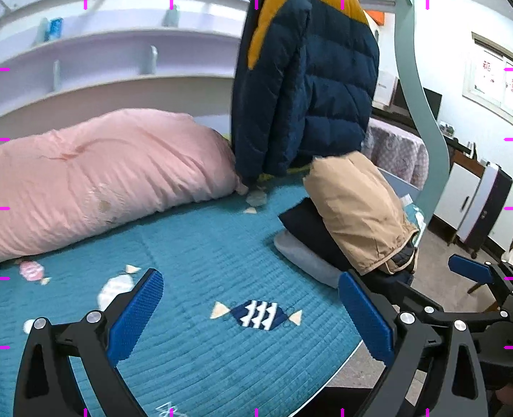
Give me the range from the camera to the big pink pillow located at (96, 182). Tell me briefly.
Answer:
Around 409 mm.
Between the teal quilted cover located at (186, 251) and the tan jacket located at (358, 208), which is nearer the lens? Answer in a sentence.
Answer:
The tan jacket is the nearer one.
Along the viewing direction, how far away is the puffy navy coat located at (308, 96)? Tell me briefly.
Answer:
548 mm or so.
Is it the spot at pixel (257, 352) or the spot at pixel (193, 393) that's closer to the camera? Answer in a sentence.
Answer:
The spot at pixel (193, 393) is nearer the lens.
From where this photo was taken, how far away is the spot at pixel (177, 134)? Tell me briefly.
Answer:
558 mm.
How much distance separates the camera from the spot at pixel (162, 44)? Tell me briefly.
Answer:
Roughly 750 mm.
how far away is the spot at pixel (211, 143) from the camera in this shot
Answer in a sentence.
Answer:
The spot at pixel (211, 143) sits about 598 mm away.
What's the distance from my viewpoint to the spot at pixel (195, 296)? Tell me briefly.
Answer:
Looks like 382 mm.
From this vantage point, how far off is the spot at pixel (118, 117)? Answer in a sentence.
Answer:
That's 550 mm.
